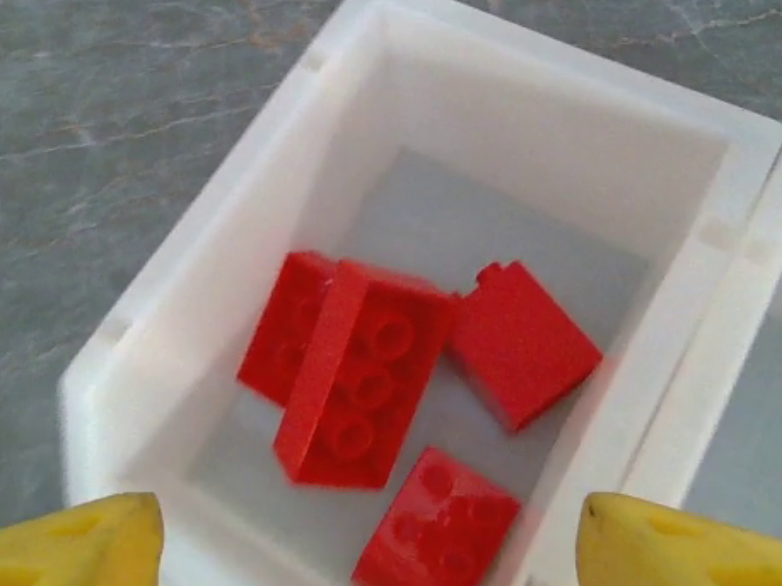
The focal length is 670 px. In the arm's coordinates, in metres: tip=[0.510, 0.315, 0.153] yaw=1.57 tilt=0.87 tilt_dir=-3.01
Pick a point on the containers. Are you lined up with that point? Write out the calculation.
Containers: pixel (200, 238)
Spot straight below the gripper: (428, 543)
Offset right in the image ~ -0.051 m
Offset up in the image ~ 0.071 m
Image right, in the arm's axes = (cos(yaw), sin(yaw)) = (cos(1.57), sin(1.57)) = (0.001, 1.000)
Image up, in the arm's axes = (-sin(yaw), cos(yaw)) = (-1.000, 0.001)
Move = offset right * image right + offset up * image up = -0.051 * (0.001, 1.000) + 0.071 * (-1.000, 0.001) = (-0.071, -0.051) m
New position = tip + move = (0.510, 0.315) + (-0.071, -0.051) = (0.439, 0.264) m
Length of the move = sqrt((-0.071)**2 + (-0.051)**2) = 0.087 m
Lined up (within 0.02 m)? 0.087 >= 0.02, so no
